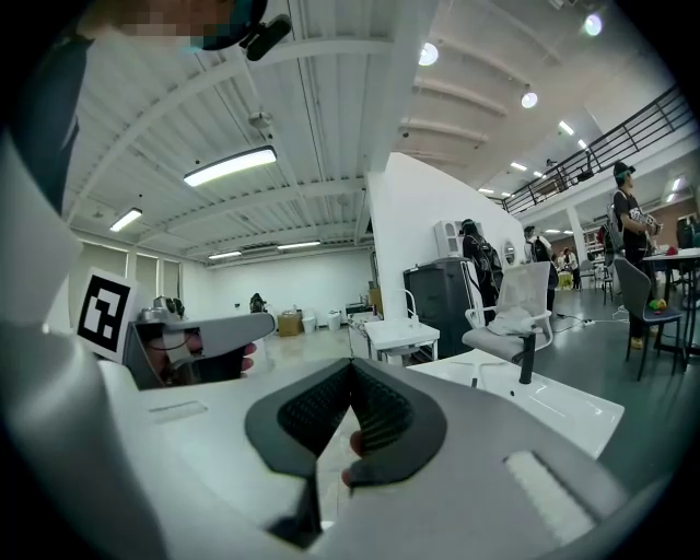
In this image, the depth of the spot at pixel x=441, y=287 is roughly 139.1 centimetres.
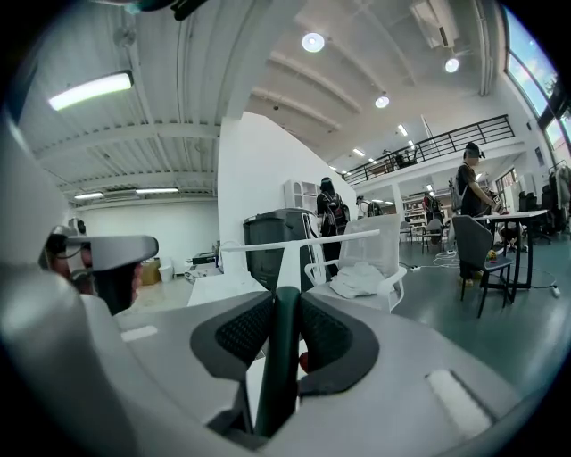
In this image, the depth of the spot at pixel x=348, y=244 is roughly 96.6 centimetres.
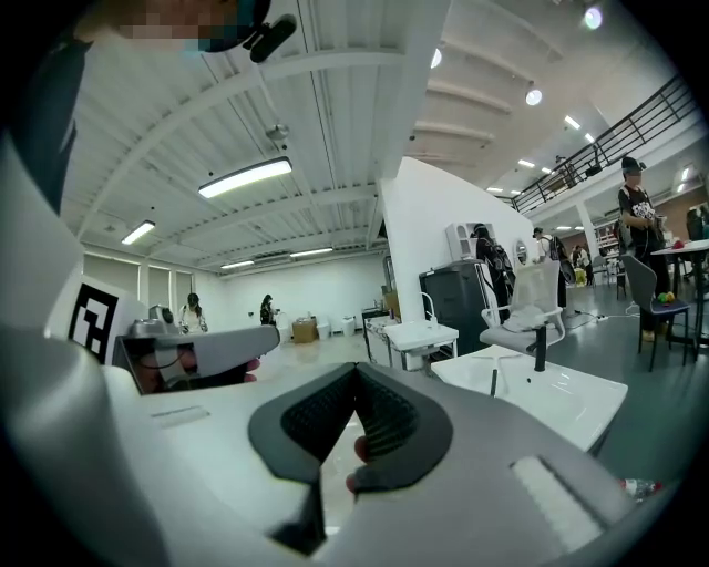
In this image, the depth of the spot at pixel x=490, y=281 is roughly 150.9 centimetres.
